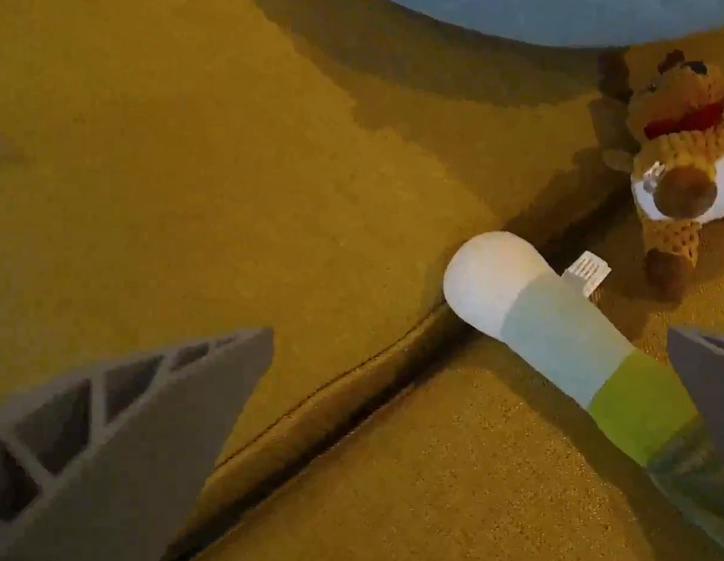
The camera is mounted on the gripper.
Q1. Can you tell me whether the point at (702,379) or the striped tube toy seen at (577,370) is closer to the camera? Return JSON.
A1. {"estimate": "point at (702,379)"}

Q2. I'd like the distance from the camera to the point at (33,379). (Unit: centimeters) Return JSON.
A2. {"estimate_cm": 30.0}

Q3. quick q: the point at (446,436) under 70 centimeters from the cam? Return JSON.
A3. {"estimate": true}

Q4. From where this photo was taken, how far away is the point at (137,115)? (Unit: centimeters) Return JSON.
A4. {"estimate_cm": 36.0}

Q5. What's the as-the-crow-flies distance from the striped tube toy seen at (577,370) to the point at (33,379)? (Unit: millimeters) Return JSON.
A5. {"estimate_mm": 265}

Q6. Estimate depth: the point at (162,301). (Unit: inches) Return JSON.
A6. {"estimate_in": 12.4}

